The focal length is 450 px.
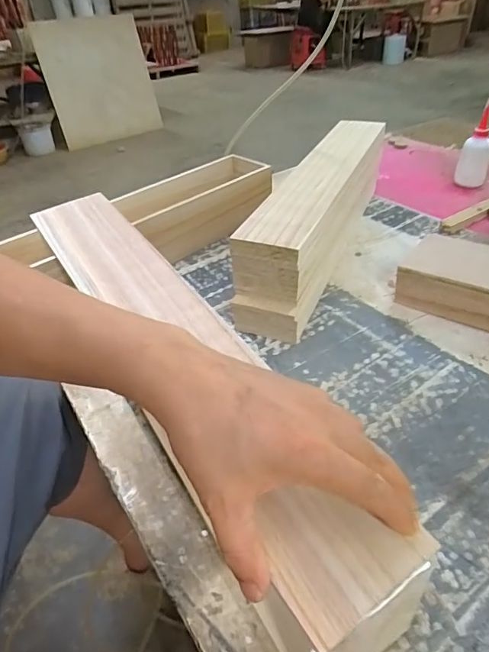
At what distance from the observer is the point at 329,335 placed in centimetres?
62.8

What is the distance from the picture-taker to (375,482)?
0.260 metres

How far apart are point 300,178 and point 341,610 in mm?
603

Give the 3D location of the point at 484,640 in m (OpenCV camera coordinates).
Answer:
(0.183, 0.240, 0.345)

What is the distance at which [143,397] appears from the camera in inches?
10.38

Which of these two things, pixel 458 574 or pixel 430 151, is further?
pixel 430 151

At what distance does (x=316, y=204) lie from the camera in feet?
2.059

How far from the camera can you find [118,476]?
48.0cm

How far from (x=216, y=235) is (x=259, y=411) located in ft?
2.077

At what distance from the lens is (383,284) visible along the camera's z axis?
706mm

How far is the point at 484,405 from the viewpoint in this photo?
51.5cm

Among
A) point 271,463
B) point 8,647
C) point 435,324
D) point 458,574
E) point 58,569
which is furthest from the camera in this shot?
point 58,569

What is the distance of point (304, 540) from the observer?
0.907 feet

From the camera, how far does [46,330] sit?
10.46 inches

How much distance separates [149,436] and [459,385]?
0.375 m

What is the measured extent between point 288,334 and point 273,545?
1.206 feet

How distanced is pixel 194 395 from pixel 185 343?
0.036 meters

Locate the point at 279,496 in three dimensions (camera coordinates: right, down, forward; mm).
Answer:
(23, 113, 298)

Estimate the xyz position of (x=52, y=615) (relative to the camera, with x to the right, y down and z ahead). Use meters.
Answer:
(-0.413, 0.621, 0.959)

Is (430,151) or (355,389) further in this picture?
(430,151)

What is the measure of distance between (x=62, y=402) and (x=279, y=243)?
1.132 ft

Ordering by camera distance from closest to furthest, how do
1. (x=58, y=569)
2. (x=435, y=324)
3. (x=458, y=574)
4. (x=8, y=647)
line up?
(x=458, y=574)
(x=435, y=324)
(x=8, y=647)
(x=58, y=569)

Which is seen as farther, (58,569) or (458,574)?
(58,569)
